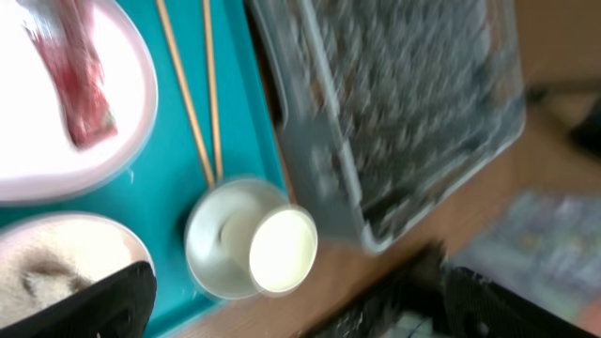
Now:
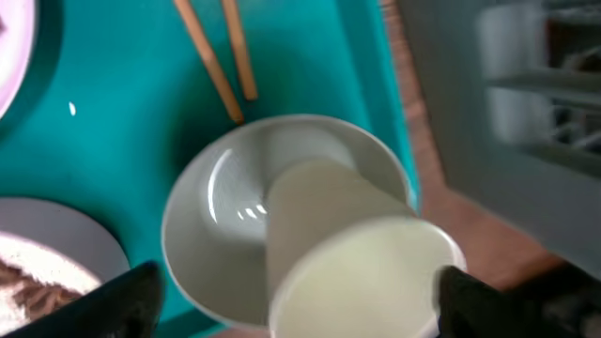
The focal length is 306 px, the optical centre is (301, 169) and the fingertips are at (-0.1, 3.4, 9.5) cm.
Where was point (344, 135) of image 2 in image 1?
[255, 191]
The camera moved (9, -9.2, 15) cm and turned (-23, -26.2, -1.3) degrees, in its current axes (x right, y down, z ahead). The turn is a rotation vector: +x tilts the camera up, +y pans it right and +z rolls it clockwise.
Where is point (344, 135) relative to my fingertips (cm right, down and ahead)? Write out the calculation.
Match in image 1: (255, 191)
Lens distortion: small
With the camera's turn undone = (255, 191) rotated by (23, 26.2, 1.3) degrees = (403, 61)
Parallax in y = 61 - 135 = -74 px
Pixels from centre = 61 - 169 = -108 px
Depth = (focal length · move down - pixels from centre · move ahead) / parallax = (306 · (-9.2) - (-108) · 15) / (-74) = (-2815.2 - (-1620)) / (-74) = -1195.2 / (-74) = 16.2 cm
Right of the camera = (x - centre x) · depth / focal length = (344 - 301) · 16.2 / 306 = 2.3 cm
Down from the camera = (y - centre y) · depth / focal length = (135 - 169) · 16.2 / 306 = -1.8 cm
Offset = (right, down, depth) - fingertips = (2.3, -1.8, 16.2) - (-0.1, 3.4, 9.5) = (2.4, -5.2, 6.7) cm
Between the fingers? no
